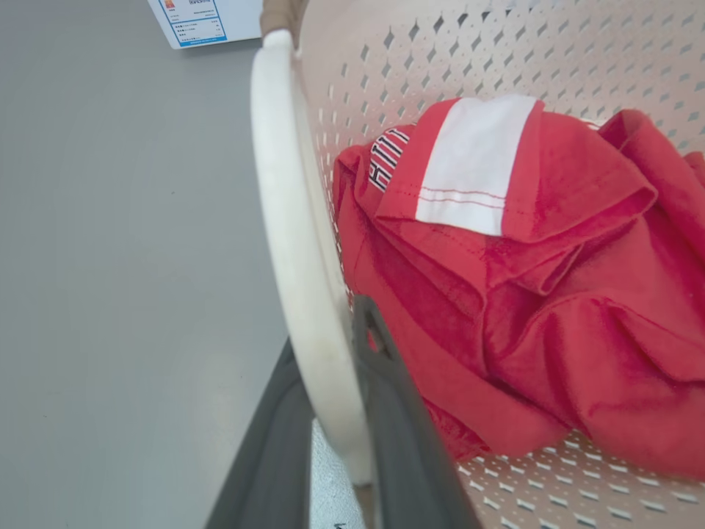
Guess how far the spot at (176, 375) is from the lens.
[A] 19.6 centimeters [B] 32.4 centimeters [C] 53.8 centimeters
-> [A]
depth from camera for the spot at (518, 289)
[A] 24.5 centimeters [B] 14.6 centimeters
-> [B]
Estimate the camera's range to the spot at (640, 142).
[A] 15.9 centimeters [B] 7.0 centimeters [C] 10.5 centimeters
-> [A]
